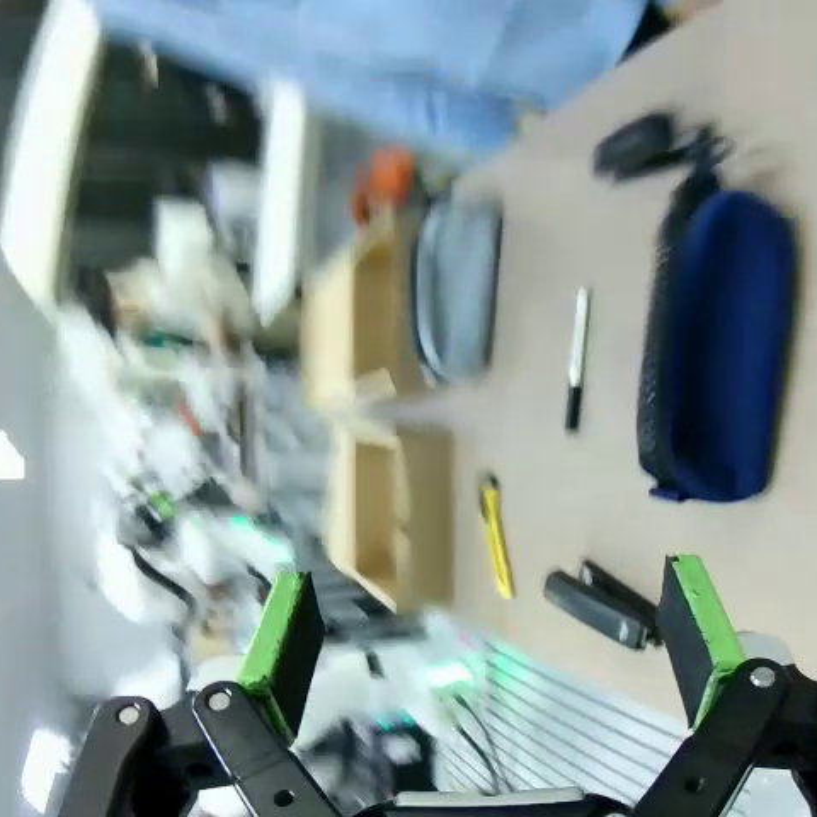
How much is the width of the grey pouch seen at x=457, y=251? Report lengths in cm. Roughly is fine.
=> Something like 10 centimetres.
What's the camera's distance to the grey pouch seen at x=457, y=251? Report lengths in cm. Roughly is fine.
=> I'd estimate 72 centimetres.
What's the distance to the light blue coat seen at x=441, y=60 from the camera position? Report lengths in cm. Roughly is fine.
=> Estimated at 64 centimetres.
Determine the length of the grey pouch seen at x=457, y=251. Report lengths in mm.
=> I'd guess 222 millimetres.
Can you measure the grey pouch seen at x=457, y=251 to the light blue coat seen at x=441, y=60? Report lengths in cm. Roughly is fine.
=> About 23 centimetres, straight-line.
